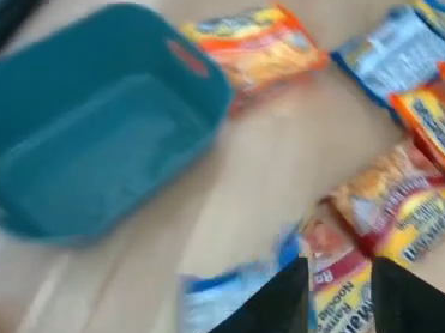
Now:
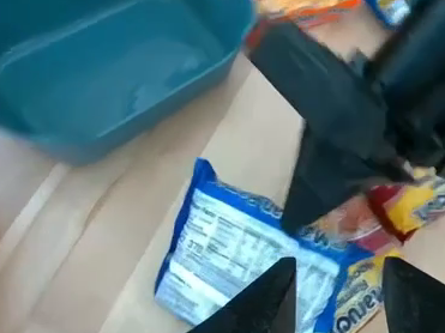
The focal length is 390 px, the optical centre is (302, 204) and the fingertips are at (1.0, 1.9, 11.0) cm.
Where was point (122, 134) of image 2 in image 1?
[120, 217]
